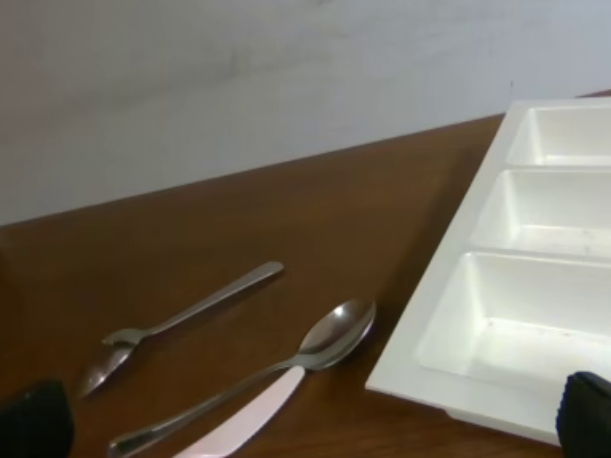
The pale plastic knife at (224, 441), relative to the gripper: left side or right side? left
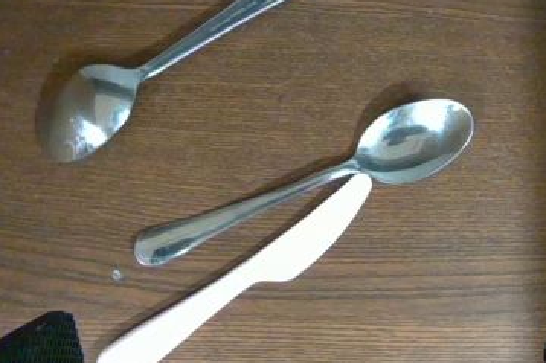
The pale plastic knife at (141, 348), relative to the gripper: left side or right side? left
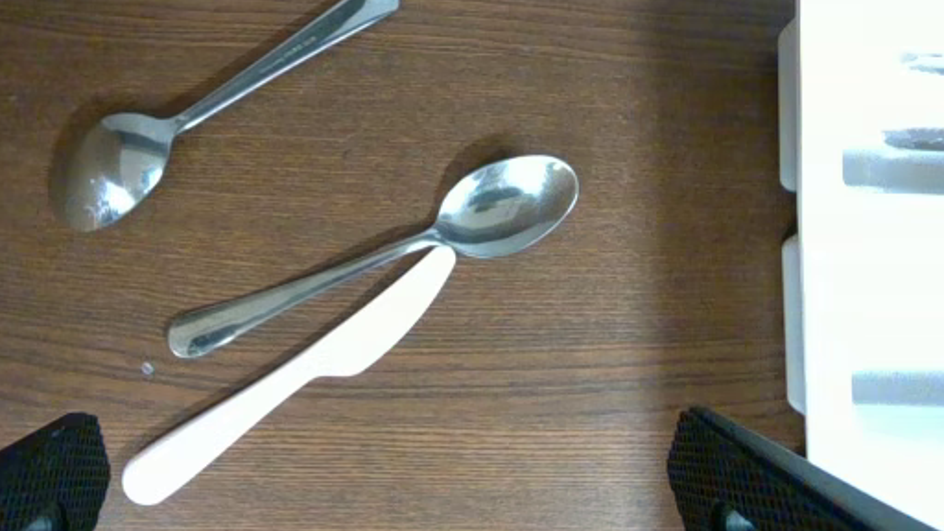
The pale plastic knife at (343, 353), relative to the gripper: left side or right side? left
